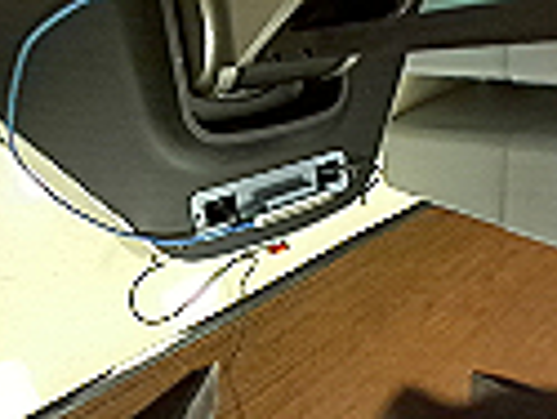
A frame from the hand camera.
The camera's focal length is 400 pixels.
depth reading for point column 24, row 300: 68cm
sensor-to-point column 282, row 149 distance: 49cm
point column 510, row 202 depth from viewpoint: 83cm
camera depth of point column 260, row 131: 43cm
